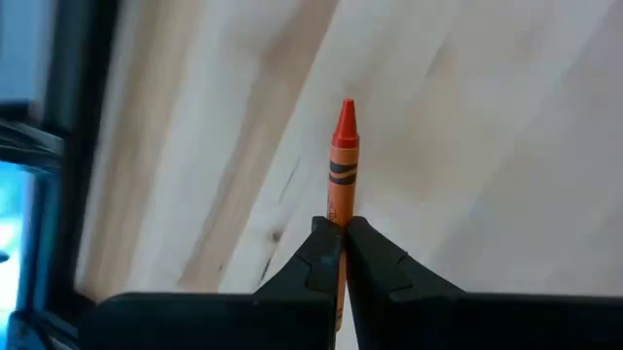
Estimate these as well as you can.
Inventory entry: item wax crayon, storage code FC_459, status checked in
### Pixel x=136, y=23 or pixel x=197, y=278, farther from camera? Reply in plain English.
Pixel x=197, y=278.

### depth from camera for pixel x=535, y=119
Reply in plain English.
About 12.3 centimeters.

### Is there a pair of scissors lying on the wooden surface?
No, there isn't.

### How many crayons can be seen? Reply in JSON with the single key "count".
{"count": 1}

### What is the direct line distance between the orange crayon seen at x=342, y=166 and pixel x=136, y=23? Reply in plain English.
~13.4 centimeters

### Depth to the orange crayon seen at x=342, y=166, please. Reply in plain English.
9.0 centimeters from the camera.

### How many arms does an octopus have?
An octopus has eight arms.

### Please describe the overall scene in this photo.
Black gripper fingers at the bottom of the view are around an orange crayon with a pointed tip. Behind it is a blurry, pale wooden surface with streaks of light brown. Along the left edge there is a dark, out-of-focus frame with some bright blue beside it.

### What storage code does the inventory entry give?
FC_459

